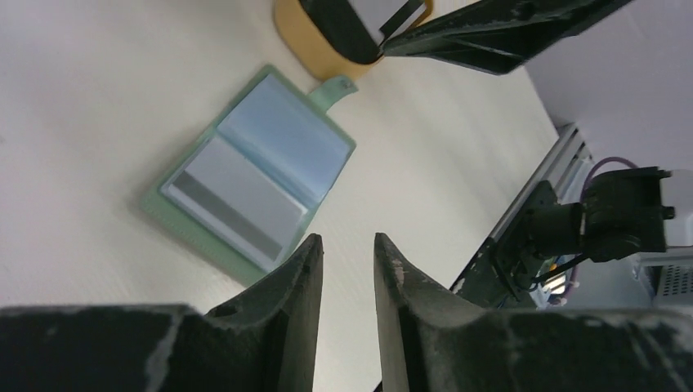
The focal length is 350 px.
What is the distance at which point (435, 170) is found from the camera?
39.2 centimetres

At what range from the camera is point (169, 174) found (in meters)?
0.223

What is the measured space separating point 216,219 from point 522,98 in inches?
20.14

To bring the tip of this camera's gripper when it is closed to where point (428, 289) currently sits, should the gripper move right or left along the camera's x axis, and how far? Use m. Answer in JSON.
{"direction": "right", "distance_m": 0.021}

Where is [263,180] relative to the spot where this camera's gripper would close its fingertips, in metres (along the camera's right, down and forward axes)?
(-0.064, -0.031, 0.112)

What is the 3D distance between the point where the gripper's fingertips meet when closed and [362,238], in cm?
16.6

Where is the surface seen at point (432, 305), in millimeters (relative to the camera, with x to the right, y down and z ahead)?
(17, 23, 75)

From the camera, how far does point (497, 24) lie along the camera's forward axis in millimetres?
170

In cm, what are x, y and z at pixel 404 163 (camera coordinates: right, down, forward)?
(5.5, -3.5, 36.6)

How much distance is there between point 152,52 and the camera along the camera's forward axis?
0.800 feet

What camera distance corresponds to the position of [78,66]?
0.217 meters

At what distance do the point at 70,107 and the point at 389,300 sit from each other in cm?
23.1

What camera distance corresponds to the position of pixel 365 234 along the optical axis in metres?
0.316

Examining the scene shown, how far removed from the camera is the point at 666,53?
52.3cm

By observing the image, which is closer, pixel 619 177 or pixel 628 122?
pixel 619 177

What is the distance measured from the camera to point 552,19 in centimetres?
16.0

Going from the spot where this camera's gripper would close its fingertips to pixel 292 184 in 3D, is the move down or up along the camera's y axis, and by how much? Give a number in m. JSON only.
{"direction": "up", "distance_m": 0.028}

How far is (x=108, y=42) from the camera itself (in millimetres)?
229

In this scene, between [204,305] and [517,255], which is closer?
[204,305]

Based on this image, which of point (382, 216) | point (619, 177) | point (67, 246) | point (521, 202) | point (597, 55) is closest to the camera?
point (67, 246)

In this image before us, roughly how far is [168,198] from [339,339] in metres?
0.164

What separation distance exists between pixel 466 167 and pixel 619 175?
158mm

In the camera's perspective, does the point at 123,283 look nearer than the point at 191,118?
Yes

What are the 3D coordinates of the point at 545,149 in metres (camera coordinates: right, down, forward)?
(0.310, -0.077, 0.562)

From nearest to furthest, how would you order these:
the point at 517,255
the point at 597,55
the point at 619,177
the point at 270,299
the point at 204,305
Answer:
the point at 270,299, the point at 204,305, the point at 619,177, the point at 517,255, the point at 597,55

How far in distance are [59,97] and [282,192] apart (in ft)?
0.481
